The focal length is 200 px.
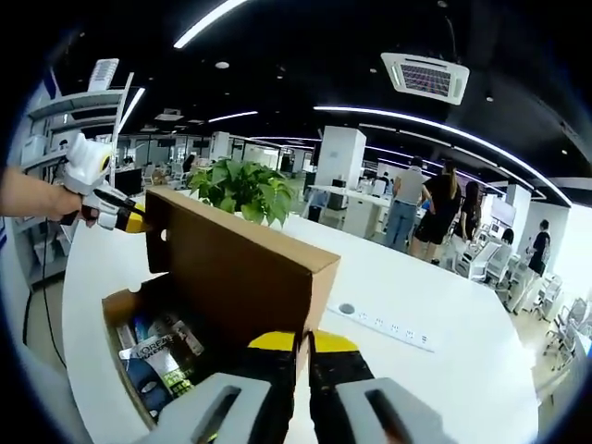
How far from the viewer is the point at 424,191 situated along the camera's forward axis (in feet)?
6.756

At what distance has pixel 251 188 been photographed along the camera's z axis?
0.582 m

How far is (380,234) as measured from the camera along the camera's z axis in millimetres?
3648

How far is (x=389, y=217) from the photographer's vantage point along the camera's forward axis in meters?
2.547

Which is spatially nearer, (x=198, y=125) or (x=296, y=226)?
(x=296, y=226)

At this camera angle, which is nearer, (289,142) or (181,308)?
(181,308)

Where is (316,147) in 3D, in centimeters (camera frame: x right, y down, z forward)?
(44.8, -275.7, 548.1)

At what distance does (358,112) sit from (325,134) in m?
1.539

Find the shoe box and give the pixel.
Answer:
(111,310)

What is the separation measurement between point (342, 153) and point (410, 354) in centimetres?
550.1

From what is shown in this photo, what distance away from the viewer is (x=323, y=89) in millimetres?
2893

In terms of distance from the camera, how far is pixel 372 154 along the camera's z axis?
5.696 m

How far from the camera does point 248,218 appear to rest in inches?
22.33

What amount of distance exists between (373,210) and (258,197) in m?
2.833

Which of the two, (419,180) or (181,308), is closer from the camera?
(181,308)

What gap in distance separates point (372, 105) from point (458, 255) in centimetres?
323.3

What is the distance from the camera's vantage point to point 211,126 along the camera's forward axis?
18.104 ft

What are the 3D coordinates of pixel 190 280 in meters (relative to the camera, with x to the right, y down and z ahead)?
(-0.160, 0.061, 0.242)
